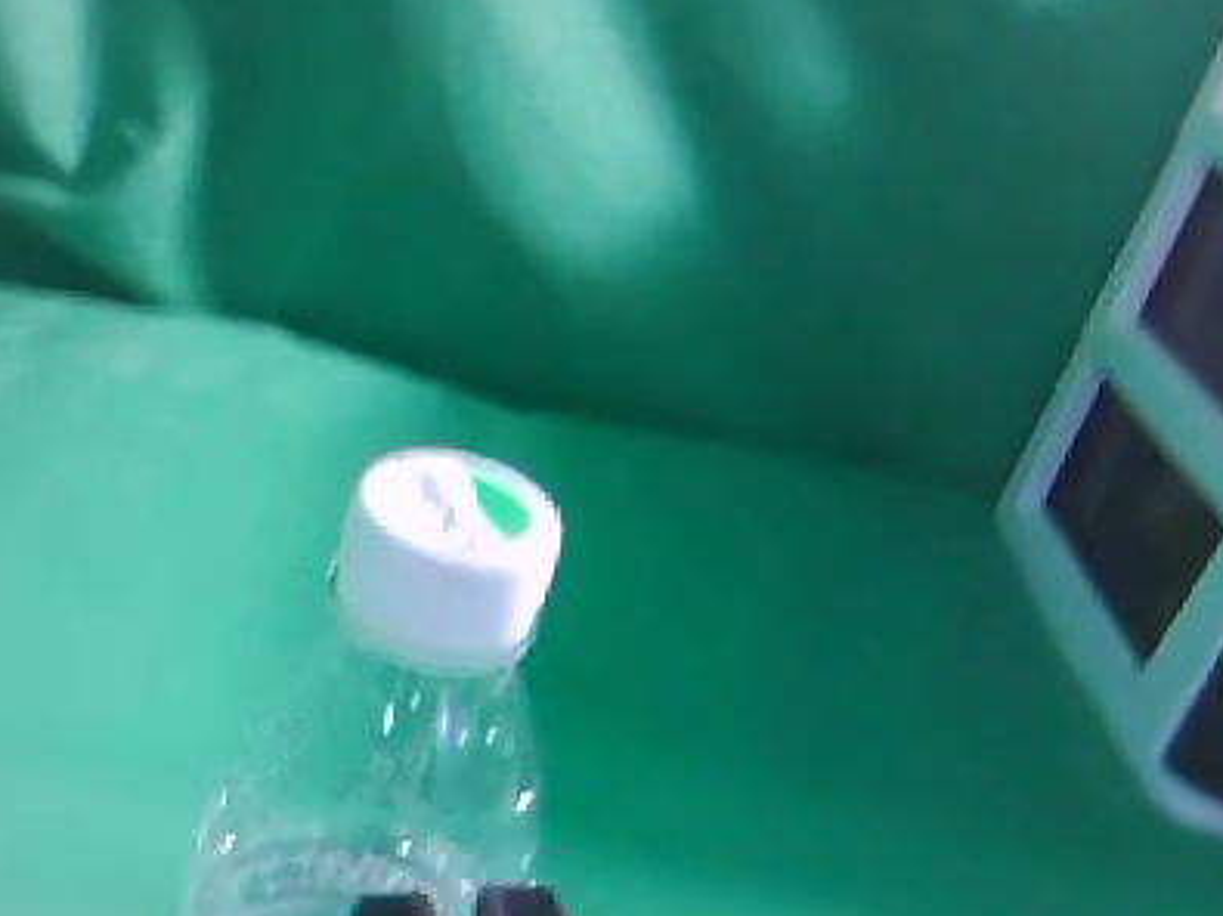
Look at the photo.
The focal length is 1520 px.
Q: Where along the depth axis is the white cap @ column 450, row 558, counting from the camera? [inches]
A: 8.6
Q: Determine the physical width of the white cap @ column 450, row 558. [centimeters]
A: 3.2
